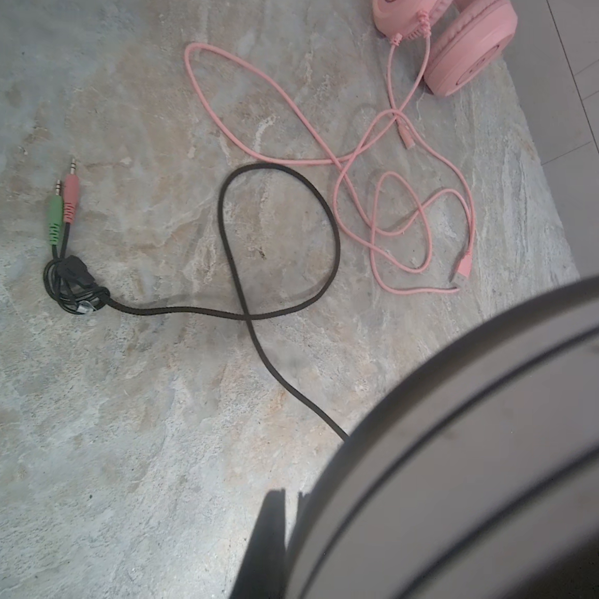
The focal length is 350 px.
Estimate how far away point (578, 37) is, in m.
0.52
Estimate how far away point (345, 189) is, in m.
0.37
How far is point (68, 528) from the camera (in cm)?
23.0
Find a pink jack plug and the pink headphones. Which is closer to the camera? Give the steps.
Pink jack plug: at (71, 186), depth ≈ 25.1 cm
Pink headphones: at (410, 0), depth ≈ 36.1 cm
Comparison: 25.1 < 36.1
Answer: pink jack plug
